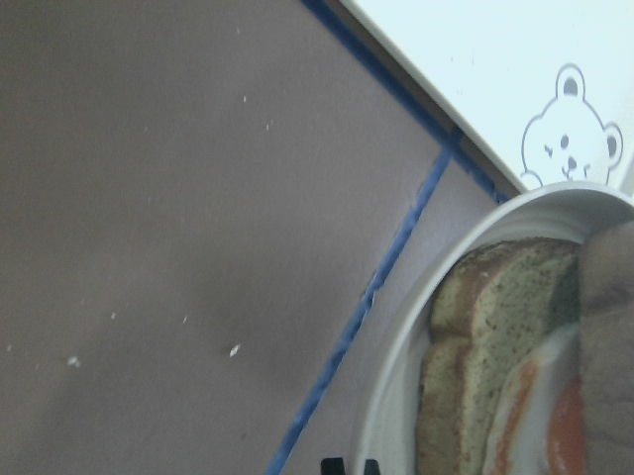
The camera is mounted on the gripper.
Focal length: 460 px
deeper of pixel (258, 127) and pixel (553, 277) ... Pixel (258, 127)
distance camera to pixel (14, 125) ... 7.2 inches
more distant: pixel (487, 387) or pixel (281, 353) ... Pixel (281, 353)
depth at pixel (350, 283) ... 10.5 inches
pixel (430, 327) depth ... 6.7 inches
